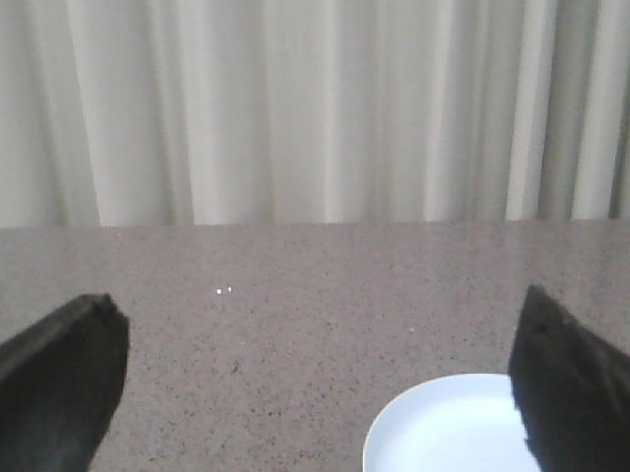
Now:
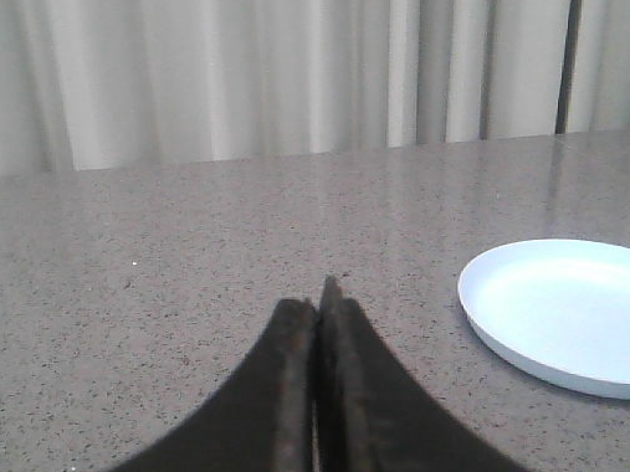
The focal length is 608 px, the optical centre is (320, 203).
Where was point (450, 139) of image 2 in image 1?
[577, 215]
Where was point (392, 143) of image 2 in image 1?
[510, 215]
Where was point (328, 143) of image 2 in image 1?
[442, 211]
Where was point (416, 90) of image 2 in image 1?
[542, 161]
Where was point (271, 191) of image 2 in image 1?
[381, 266]
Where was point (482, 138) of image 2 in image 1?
[614, 217]
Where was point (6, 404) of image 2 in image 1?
out of view
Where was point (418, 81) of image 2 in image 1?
[544, 152]
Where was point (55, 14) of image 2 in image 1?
[187, 80]
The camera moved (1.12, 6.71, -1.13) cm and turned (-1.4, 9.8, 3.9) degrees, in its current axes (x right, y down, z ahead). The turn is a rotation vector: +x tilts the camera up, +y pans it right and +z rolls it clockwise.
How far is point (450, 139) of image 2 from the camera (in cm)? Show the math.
Match in image 1: (577, 215)
Lens distortion: small
With the camera's turn undone = (577, 215) rotated by (1.4, -9.8, -3.9) degrees = (461, 187)
Parallax in y = 187 - 139 = 48 px
Pixels from centre = 187 - 203 = -16 px
Depth = (focal length · move down - pixels from centre · move ahead) / parallax = (608 · 6.71 - (-16) · (-1.13)) / 48 = (4079.68 - 18.08) / 48 = 4061.6 / 48 = 84.6 cm
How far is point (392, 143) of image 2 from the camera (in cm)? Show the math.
Match in image 1: (510, 215)
Lens distortion: small
With the camera's turn undone = (510, 215) rotated by (1.4, -9.8, -3.9) degrees = (401, 191)
Parallax in y = 191 - 143 = 48 px
Pixels from centre = 191 - 203 = -12 px
Depth = (focal length · move down - pixels from centre · move ahead) / parallax = (608 · 6.71 - (-12) · (-1.13)) / 48 = (4079.68 - 13.56) / 48 = 4066.12 / 48 = 84.7 cm
